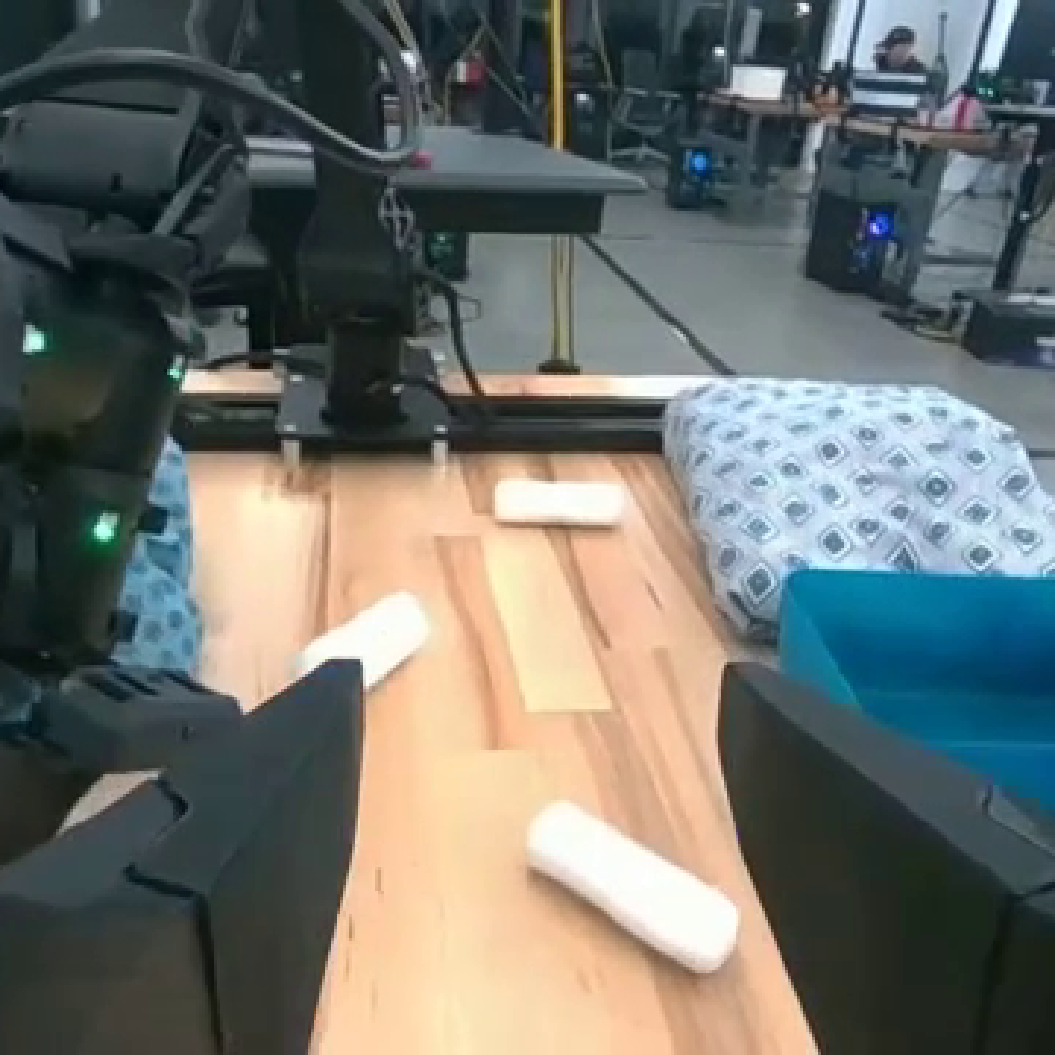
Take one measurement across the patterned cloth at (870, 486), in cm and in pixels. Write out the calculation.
Physical size: about 18.6 cm
Endpoints: (690, 519), (1028, 458)
Apparent size = sqrt((1028 - 690)^2 + (519 - 458)^2) = 343 px
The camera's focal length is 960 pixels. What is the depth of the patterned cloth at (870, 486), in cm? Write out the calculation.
Distance from the camera = focal length * physical size / apparent size = 960 * 18.6 / 343 = 52.1 cm
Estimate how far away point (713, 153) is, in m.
5.749
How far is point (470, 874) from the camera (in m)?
0.356
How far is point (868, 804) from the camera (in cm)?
7.3
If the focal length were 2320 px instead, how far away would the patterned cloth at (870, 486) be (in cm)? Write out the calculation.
Distance from the camera = focal length * physical size / apparent size = 2320 * 18.6 / 343 = 125.8 cm
